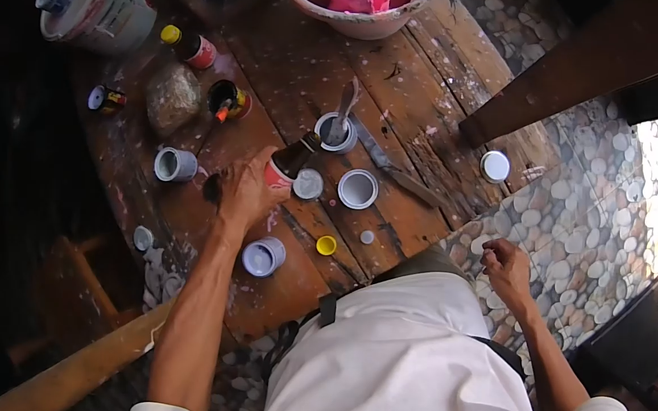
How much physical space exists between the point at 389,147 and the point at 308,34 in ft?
0.812

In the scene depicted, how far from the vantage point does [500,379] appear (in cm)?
30.3

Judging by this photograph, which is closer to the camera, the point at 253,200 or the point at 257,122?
the point at 253,200

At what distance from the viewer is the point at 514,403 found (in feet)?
0.929

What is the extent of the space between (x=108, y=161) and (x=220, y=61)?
0.326m

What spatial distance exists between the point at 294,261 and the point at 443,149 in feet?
1.014

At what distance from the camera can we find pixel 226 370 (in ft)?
4.626

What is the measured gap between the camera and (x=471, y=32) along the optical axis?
20.43 inches

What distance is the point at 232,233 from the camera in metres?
0.390

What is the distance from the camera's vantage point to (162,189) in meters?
0.618

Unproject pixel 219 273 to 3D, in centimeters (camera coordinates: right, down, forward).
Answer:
(-12.0, 7.3, 36.3)

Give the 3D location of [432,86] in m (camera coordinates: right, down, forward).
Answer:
(0.167, -0.198, 0.536)

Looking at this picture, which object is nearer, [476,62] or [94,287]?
[476,62]

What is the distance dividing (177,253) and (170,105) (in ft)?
0.905

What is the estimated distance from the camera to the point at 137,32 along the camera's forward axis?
23.60 inches

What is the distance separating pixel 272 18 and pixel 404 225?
1.440 ft

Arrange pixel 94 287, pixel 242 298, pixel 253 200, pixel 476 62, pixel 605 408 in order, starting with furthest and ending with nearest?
1. pixel 94 287
2. pixel 242 298
3. pixel 476 62
4. pixel 253 200
5. pixel 605 408

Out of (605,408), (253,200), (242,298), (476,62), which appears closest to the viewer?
(605,408)

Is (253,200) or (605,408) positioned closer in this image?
(605,408)

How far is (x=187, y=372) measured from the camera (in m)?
0.289

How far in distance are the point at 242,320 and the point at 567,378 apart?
541 mm

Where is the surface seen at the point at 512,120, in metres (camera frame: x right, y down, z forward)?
(0.195, -0.094, 0.333)

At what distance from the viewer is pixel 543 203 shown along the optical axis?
46.17 inches
